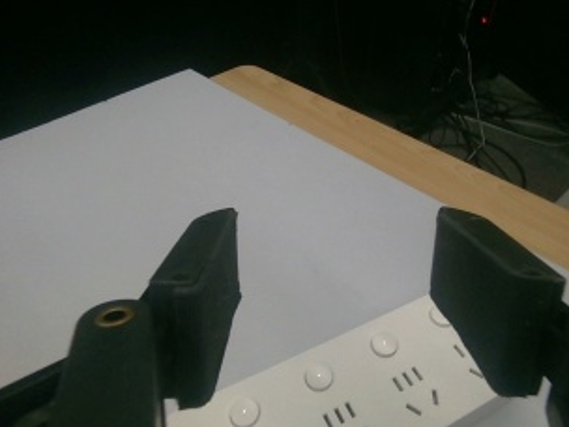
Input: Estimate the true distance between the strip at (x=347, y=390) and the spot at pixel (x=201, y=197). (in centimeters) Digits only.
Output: 21.6
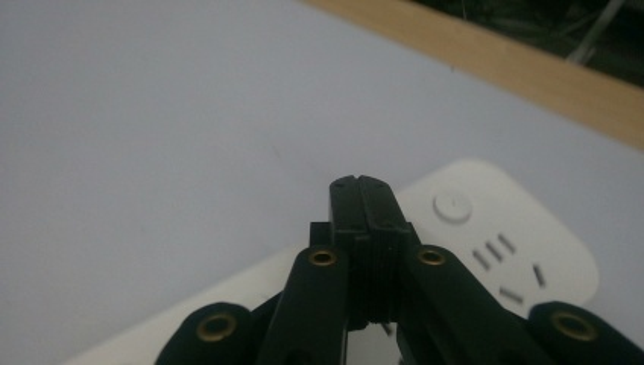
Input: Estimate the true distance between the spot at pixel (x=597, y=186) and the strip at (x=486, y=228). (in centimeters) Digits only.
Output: 10.1
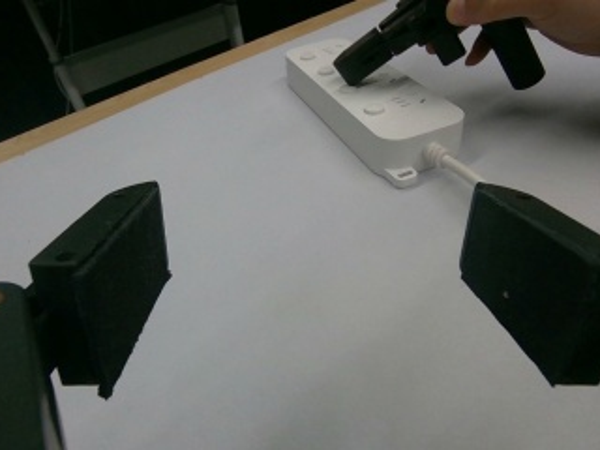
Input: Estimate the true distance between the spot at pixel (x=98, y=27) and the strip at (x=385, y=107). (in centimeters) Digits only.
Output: 162.7
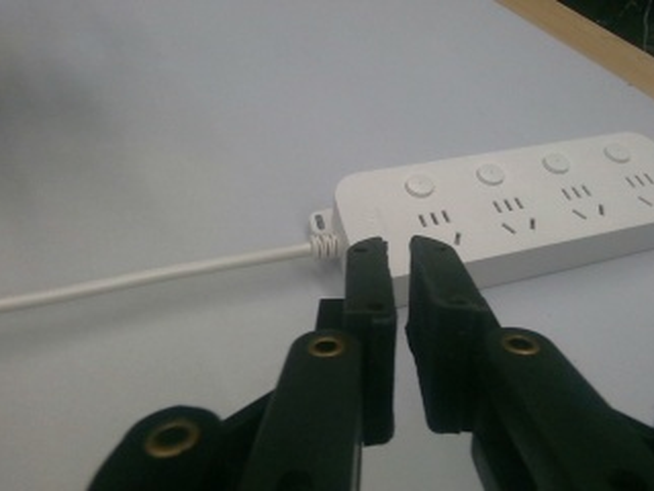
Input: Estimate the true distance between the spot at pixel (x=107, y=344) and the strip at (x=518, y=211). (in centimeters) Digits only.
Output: 21.0
